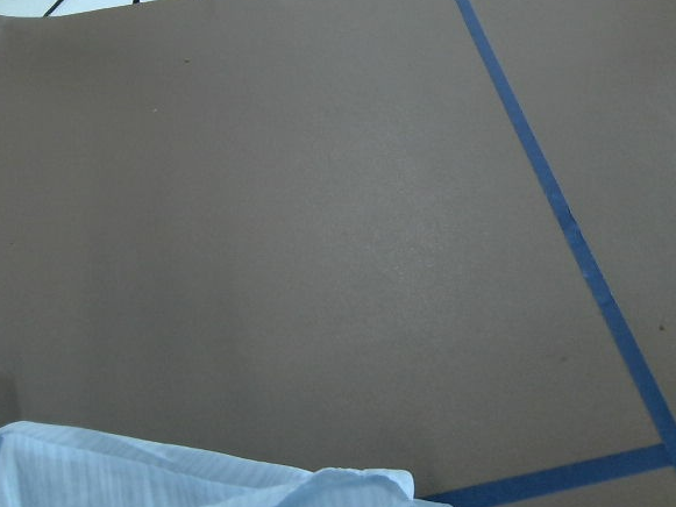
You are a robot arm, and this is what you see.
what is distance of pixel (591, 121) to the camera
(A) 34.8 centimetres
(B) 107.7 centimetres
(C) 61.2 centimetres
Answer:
A
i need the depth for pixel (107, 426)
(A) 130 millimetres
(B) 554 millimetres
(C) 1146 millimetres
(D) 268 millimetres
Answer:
D
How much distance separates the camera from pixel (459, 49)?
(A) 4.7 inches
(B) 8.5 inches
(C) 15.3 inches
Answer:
C
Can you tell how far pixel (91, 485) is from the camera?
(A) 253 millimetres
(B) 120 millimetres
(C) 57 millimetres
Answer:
A
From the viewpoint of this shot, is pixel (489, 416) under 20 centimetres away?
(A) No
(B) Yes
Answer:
A
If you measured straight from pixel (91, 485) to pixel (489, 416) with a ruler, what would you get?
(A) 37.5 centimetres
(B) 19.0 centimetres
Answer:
B
